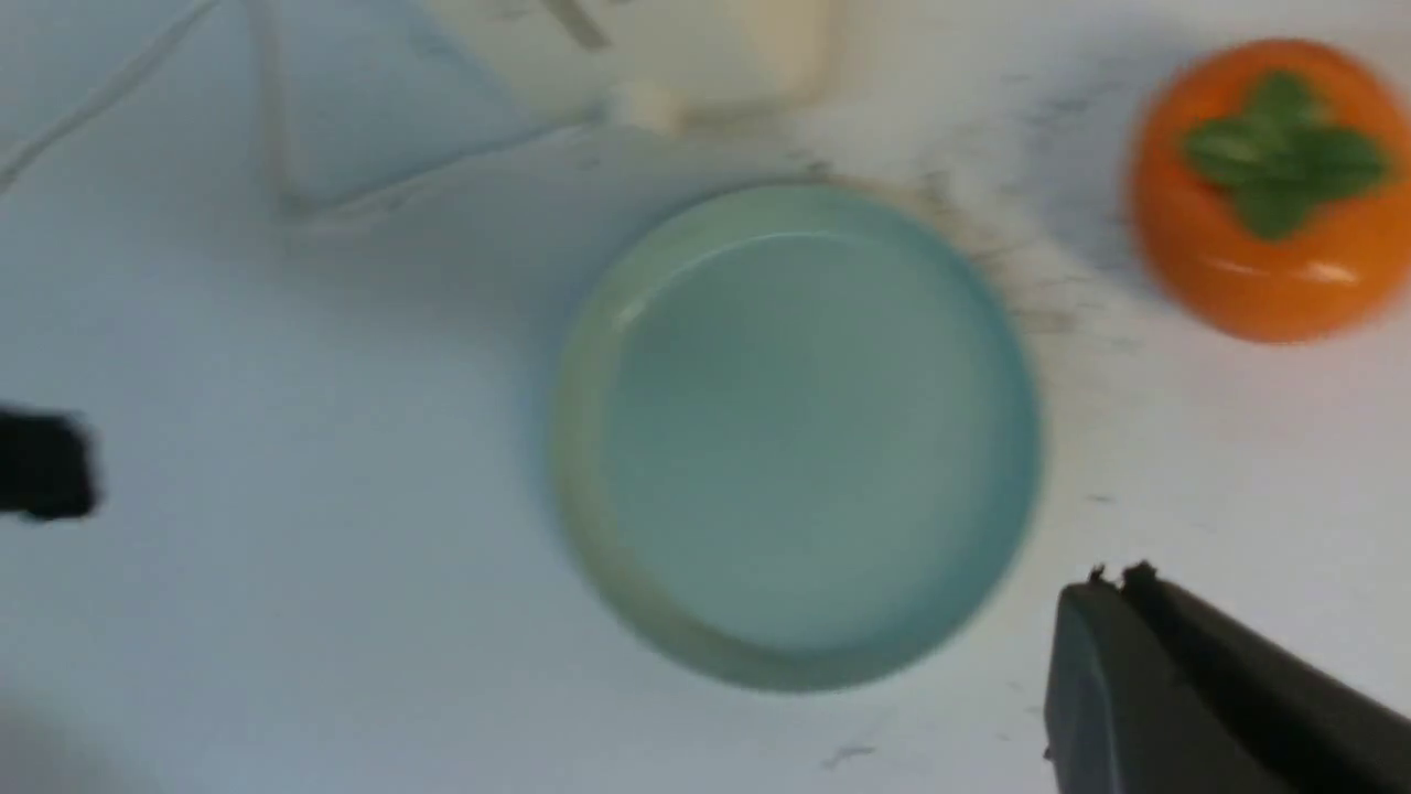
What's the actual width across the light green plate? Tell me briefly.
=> Best guess: 18.7 cm.
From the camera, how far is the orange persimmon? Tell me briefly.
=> About 28.9 cm.
